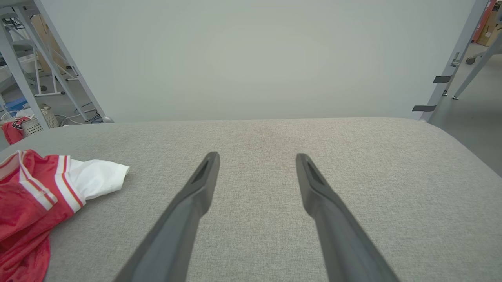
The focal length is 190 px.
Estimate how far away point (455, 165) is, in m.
0.298
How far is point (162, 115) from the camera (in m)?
0.746
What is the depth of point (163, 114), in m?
0.743
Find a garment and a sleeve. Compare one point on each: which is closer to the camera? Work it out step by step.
Garment: pixel (49, 183), depth ≈ 25.1 cm
Sleeve: pixel (96, 175), depth ≈ 28.1 cm
Comparison: 25.1 < 28.1
Closer to the camera: garment
